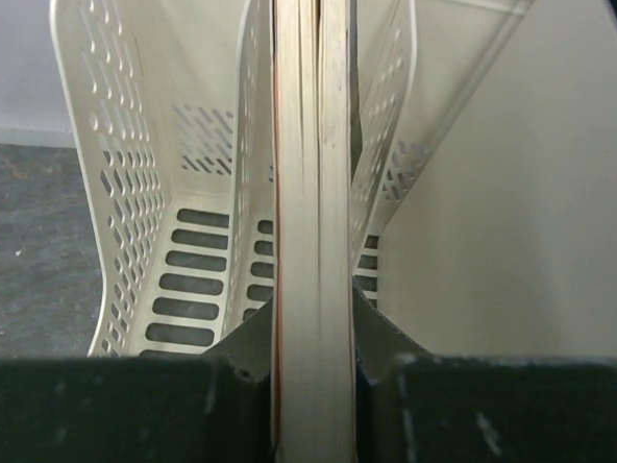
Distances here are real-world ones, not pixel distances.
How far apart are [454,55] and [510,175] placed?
101mm

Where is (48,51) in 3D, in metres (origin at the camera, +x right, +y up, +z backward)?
(-0.235, 0.163, -0.412)

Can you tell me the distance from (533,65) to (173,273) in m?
0.33

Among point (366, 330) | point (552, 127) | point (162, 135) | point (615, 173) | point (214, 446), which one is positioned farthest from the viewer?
point (162, 135)

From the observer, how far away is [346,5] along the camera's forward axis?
77 mm

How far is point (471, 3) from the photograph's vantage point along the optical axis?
25.5 centimetres

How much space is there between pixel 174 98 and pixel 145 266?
147mm

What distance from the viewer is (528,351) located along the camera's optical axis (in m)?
0.20

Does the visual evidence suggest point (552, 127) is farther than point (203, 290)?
No

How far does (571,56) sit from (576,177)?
0.194 ft

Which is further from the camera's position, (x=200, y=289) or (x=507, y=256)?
(x=200, y=289)

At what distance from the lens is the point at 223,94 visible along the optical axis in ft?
1.10

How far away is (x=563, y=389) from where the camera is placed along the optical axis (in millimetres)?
32

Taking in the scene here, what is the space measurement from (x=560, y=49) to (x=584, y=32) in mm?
15

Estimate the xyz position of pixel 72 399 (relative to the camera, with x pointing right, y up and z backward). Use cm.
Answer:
(-1.7, -1.2, -3.3)

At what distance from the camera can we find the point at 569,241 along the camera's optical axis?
18.3cm

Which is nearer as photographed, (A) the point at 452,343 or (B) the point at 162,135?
(A) the point at 452,343

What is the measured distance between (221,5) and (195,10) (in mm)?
17

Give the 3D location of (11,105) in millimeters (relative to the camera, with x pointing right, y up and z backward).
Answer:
(-302, 128, -466)

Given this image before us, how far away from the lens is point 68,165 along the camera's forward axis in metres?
0.47

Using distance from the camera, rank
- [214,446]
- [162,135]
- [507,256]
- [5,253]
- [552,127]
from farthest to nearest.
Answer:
[5,253] > [162,135] > [507,256] > [552,127] > [214,446]

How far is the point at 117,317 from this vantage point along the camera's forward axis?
34.3cm

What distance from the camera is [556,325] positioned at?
7.25 inches
